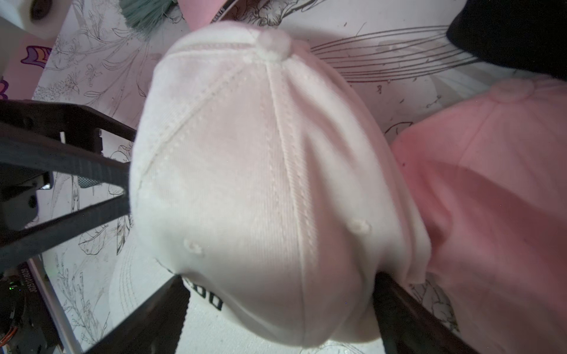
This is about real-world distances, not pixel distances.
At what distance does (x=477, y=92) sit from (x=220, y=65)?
5.82 inches

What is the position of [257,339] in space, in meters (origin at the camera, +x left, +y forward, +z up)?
(0.016, 0.150, -0.116)

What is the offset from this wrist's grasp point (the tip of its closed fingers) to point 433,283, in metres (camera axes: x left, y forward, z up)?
(-0.090, 0.020, -0.009)

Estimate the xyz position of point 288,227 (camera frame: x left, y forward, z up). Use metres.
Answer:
(-0.003, 0.065, -0.016)

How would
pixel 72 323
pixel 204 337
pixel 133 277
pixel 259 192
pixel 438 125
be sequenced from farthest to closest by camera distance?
pixel 72 323 → pixel 133 277 → pixel 204 337 → pixel 438 125 → pixel 259 192

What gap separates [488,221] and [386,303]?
0.056 metres

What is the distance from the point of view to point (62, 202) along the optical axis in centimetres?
27.7

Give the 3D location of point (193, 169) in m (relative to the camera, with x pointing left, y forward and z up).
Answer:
(0.029, 0.069, 0.001)

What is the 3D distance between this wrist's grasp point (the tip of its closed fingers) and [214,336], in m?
0.115

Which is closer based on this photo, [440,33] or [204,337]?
[440,33]

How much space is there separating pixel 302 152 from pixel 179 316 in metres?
0.088

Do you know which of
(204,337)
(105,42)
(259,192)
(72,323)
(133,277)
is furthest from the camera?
(105,42)

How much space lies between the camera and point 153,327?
7.2cm

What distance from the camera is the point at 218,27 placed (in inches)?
3.01

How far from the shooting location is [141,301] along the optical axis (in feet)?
0.654

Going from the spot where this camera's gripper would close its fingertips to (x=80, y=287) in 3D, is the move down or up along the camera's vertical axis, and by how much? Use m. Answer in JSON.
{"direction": "down", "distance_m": 0.077}

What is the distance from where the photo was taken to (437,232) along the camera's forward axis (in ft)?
0.278

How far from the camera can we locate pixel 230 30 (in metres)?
0.074

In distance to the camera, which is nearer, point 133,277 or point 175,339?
point 175,339

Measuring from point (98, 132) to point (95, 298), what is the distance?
0.593 ft

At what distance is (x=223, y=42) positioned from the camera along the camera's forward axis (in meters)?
0.074

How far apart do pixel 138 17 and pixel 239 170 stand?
27.8 cm

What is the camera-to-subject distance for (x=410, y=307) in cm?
7.0

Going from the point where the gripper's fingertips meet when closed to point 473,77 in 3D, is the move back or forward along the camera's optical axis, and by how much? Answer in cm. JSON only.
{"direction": "forward", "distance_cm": 2.5}

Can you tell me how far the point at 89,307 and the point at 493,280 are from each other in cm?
35.0

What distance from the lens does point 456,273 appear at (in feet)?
0.258
